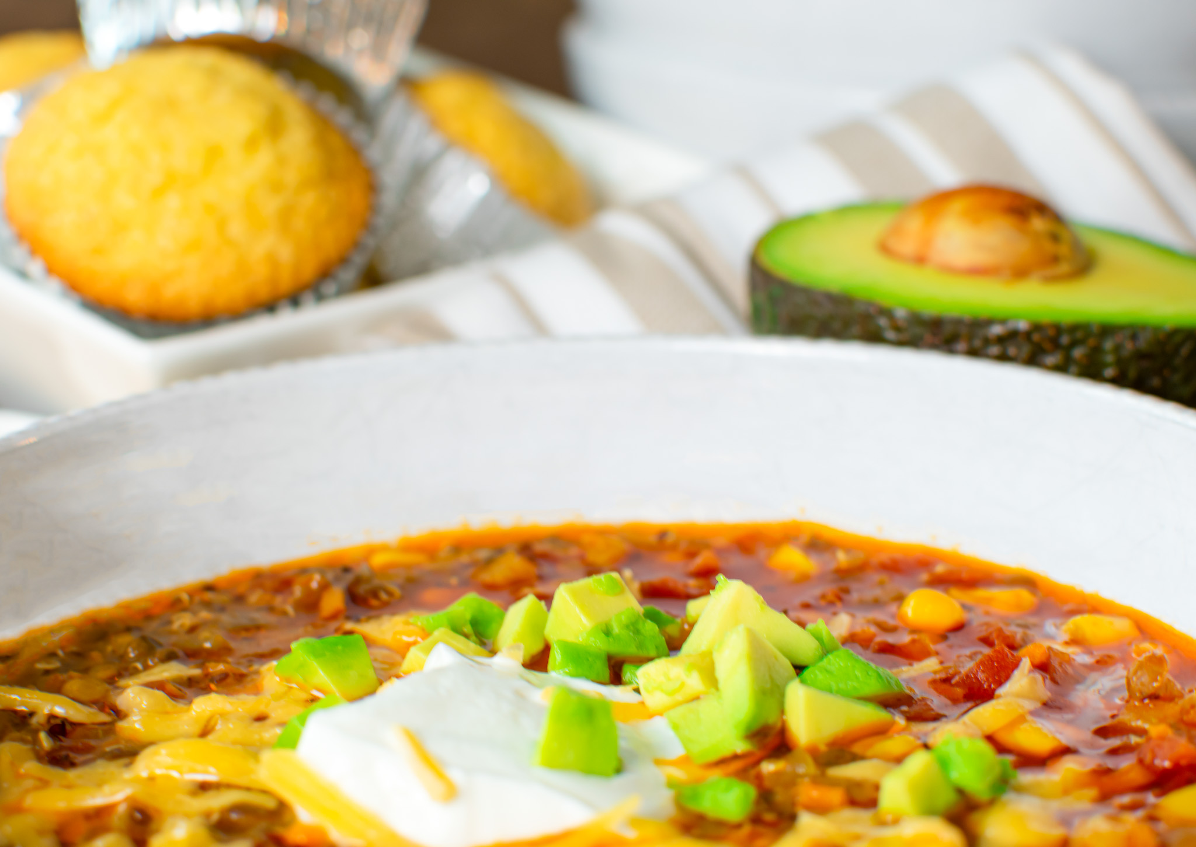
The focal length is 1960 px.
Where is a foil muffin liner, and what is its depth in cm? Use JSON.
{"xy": [440, 200], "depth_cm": 46.7}
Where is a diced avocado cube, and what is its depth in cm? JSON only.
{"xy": [754, 615], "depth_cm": 24.3}
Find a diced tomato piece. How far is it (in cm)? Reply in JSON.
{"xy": [979, 677], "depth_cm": 24.7}
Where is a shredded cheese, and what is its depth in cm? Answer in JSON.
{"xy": [424, 764], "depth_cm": 21.5}
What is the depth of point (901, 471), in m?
0.295
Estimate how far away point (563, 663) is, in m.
0.241
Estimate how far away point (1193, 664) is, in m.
0.257
